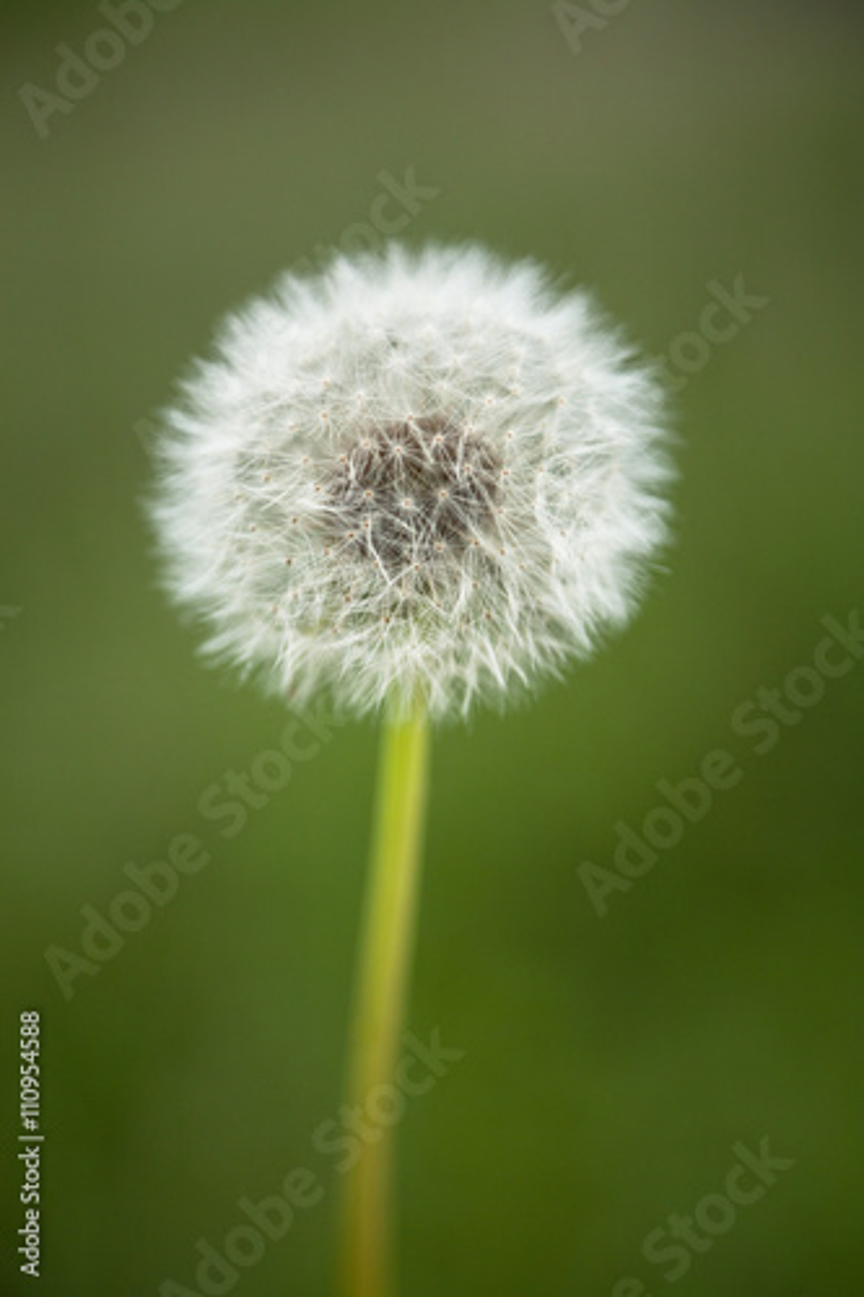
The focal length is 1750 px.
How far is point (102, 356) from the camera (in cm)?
21.7
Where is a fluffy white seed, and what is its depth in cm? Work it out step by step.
Location: (413, 481)
Endpoints: (159, 533), (657, 429)
Size in the image = √((657 - 159)² + (533 - 429)²) = 509 px
Actual size ≈ 4.4 cm
Distance = focal length × actual size / size in the image = 1750 × 4.4 / 509 = 15.1 cm
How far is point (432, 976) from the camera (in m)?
0.20
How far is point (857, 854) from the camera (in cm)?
20.6
